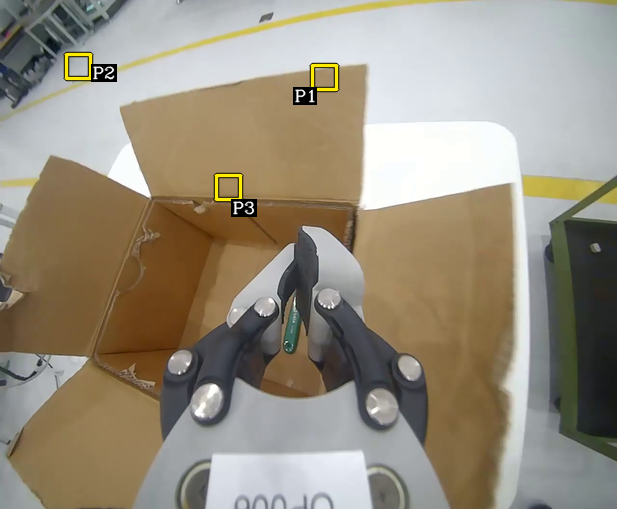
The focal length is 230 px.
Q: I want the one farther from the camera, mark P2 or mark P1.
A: mark P2
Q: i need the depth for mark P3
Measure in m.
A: approximately 0.29 metres
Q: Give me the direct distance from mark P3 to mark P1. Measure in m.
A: approximately 0.16 metres
